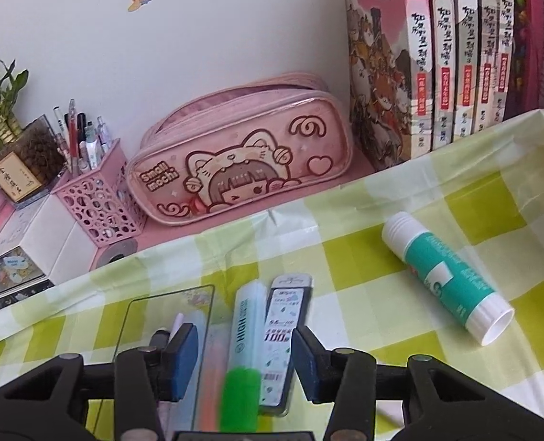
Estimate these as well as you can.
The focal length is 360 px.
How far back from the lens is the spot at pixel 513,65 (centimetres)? Around 25.7 centimeters.
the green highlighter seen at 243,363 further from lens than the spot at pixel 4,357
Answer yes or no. No.
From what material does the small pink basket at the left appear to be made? Pink plastic
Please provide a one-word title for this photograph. Stationery
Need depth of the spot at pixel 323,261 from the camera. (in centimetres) Around 28.1 centimeters.
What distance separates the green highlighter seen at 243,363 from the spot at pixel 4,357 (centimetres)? Around 32.3 centimeters.
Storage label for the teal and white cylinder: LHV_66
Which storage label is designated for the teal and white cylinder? The designated storage label for the teal and white cylinder is LHV_66.
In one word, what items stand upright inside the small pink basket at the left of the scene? Pens
